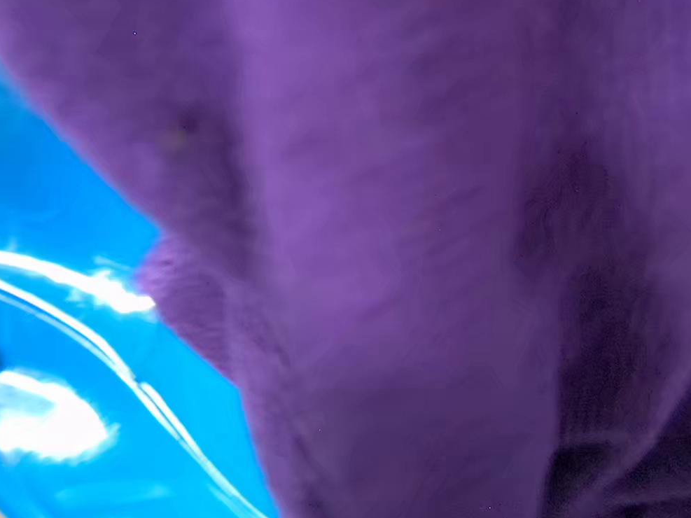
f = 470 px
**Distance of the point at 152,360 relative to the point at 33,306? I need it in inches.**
1 in

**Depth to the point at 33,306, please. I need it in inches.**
5 in

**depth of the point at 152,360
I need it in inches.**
5 in

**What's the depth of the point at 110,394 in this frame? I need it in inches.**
6 in

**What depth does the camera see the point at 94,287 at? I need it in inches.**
5 in

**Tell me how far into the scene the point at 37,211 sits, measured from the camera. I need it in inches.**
5 in

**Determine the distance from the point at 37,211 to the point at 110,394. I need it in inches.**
2 in

